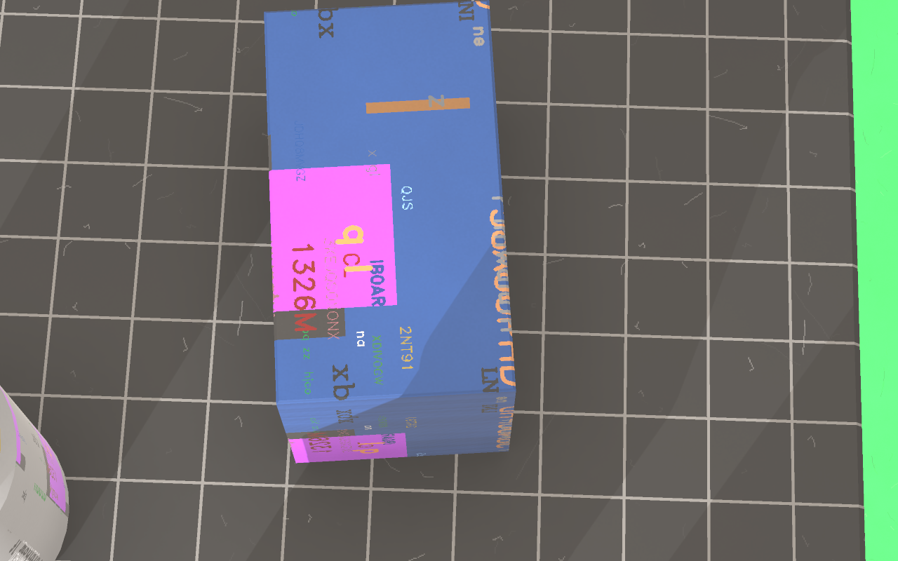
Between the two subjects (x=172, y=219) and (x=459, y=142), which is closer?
(x=459, y=142)

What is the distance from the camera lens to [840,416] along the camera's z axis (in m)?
0.606

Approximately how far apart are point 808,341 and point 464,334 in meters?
0.129

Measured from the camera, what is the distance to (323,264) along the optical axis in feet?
1.784

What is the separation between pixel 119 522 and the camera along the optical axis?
1.955 feet

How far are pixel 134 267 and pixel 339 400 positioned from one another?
116 millimetres

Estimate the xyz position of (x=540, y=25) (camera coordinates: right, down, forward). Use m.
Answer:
(0.029, -0.081, 0.645)

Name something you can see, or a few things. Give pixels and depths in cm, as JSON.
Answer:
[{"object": "box", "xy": [388, 232], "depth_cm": 54.6}]

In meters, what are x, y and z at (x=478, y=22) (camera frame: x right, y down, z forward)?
(0.008, -0.072, 0.565)

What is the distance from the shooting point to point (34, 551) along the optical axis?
22.12 inches

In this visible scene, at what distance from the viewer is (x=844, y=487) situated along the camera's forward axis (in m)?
0.599

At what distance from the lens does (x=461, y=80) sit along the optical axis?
56.0cm

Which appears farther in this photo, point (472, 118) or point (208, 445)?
point (208, 445)

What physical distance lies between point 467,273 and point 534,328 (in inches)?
2.99

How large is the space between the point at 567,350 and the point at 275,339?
0.111 m

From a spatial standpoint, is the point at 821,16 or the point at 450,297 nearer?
the point at 450,297

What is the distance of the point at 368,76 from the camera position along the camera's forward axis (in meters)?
0.560

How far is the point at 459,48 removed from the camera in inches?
22.16
